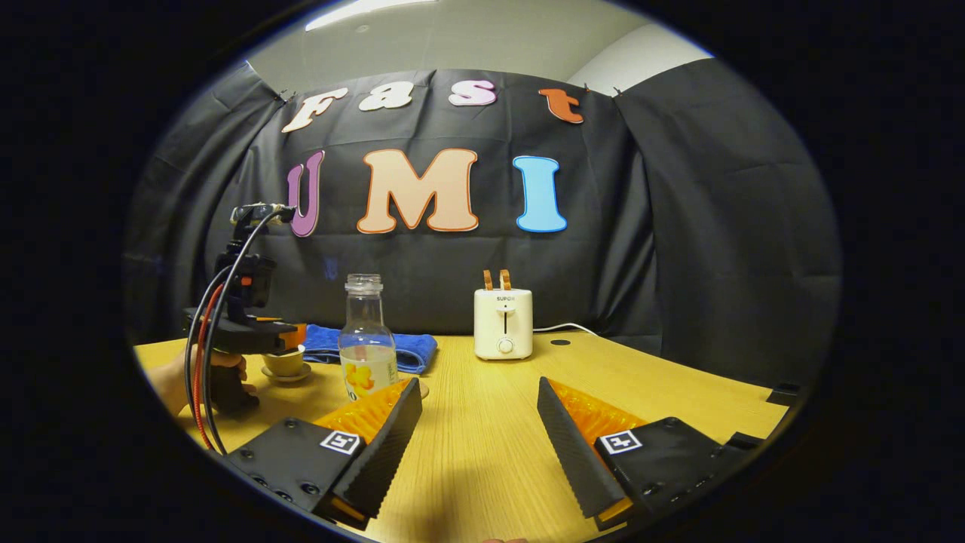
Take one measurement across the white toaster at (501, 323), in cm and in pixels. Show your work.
Actual size: about 12.7 cm
Edges: (473, 323), (532, 323)
Apparent size = 532 - 473 = 59 px
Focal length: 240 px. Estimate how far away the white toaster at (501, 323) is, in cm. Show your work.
Distance = focal length * actual size / apparent size = 240 * 12.7 / 59 = 51.7 cm
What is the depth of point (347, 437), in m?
0.06
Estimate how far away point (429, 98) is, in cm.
73.0
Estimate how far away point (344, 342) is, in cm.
20.3
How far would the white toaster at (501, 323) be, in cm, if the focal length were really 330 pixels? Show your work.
Distance = focal length * actual size / apparent size = 330 * 12.7 / 59 = 71.0 cm
